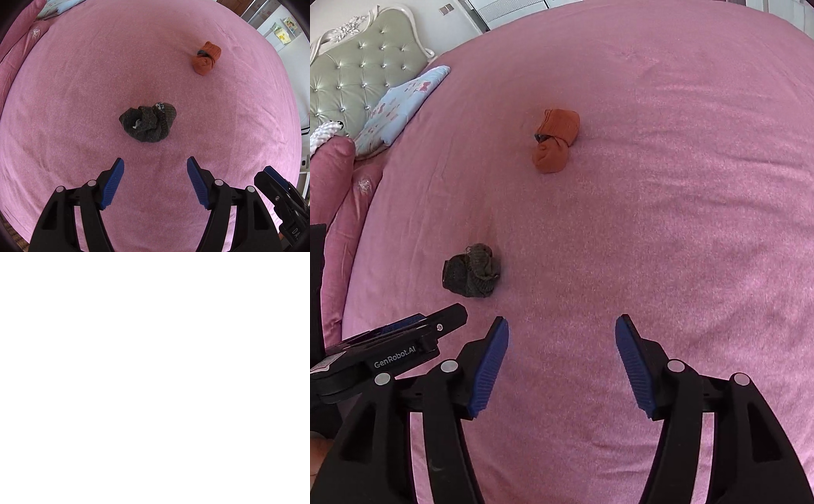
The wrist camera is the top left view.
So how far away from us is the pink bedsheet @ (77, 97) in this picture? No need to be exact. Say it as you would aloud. Seven inches.
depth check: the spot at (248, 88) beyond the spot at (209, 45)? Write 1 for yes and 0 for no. 1
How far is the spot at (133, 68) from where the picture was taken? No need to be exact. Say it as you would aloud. Eight inches.
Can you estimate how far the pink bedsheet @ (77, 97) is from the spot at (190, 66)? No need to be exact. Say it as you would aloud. Nine inches.
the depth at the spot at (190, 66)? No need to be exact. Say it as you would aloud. Eight inches.
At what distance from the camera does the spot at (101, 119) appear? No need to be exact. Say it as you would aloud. Seven inches.
